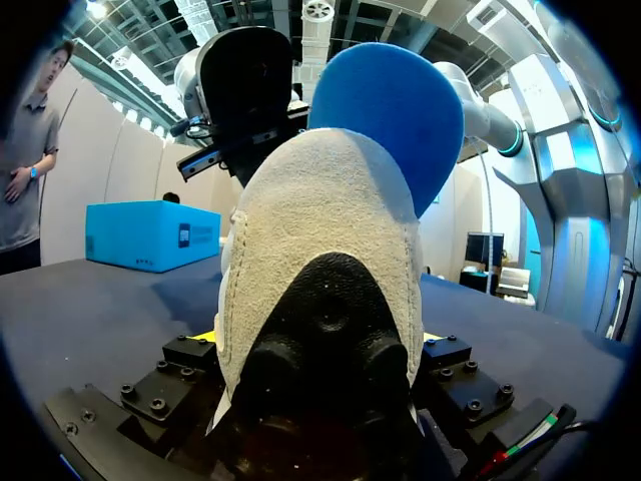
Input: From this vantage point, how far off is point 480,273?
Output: Its depth is about 187.3 cm.
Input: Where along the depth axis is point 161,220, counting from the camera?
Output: Point 161,220 sits about 32.2 cm away.
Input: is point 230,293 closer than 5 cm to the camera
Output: no
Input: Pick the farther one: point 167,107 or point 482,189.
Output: Point 167,107 is further.
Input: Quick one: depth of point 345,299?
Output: It's 5.9 cm away.
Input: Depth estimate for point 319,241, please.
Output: 6.6 cm, roughly.
